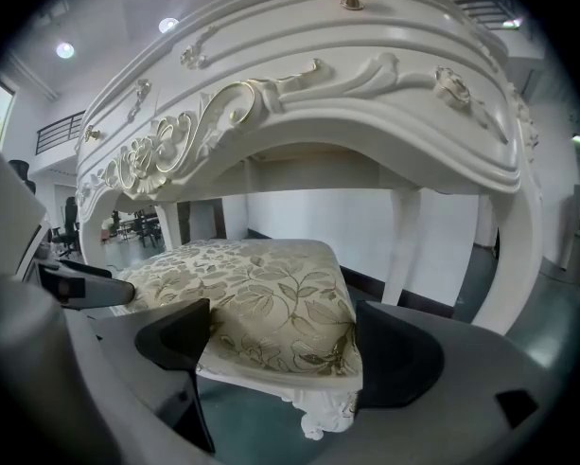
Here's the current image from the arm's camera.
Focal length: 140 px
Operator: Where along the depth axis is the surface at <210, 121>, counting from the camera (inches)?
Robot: 3.0
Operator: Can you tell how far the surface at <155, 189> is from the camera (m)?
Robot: 0.103
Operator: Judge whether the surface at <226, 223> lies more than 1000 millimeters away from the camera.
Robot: yes
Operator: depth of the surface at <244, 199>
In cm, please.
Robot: 199.7
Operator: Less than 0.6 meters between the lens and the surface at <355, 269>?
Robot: no
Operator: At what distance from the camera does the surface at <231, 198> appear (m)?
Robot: 1.676
